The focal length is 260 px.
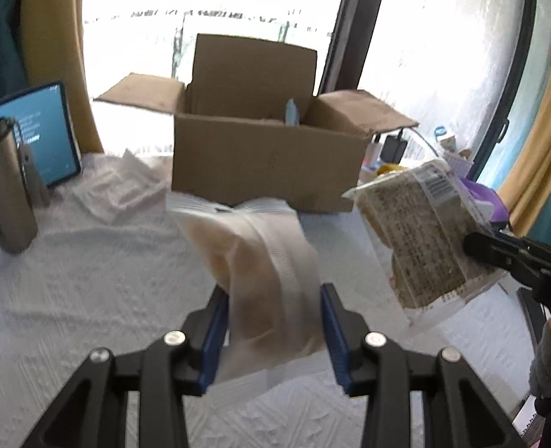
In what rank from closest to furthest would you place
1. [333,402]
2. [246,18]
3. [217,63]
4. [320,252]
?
[333,402]
[320,252]
[217,63]
[246,18]

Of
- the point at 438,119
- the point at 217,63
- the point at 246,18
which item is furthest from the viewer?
the point at 246,18

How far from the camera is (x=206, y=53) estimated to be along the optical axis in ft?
1.395

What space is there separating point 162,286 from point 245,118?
0.396m

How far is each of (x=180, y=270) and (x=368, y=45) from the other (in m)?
0.599

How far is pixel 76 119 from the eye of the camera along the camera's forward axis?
0.325 meters

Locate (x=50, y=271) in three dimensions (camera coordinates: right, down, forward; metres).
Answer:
(-0.262, 0.055, 0.214)

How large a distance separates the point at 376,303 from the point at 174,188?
0.287 m

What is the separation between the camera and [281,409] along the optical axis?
182 millimetres

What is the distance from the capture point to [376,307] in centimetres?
28.5

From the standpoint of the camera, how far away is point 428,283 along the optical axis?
161 millimetres

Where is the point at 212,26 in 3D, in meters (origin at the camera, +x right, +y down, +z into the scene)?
(-0.422, -1.333, 1.343)

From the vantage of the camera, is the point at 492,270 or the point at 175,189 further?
the point at 175,189

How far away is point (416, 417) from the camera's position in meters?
0.180

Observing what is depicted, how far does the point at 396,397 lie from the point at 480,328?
0.370m

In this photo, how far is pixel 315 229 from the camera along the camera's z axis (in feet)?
1.219

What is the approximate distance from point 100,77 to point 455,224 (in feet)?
6.821

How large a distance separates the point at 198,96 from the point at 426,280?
498 mm

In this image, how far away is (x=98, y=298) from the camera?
8.48 inches

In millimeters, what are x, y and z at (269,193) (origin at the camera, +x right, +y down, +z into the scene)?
(-8, -40, 343)

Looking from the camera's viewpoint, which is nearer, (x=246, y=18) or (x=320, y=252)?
(x=320, y=252)

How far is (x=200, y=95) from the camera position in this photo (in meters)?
0.461

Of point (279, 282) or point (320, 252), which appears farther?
point (320, 252)
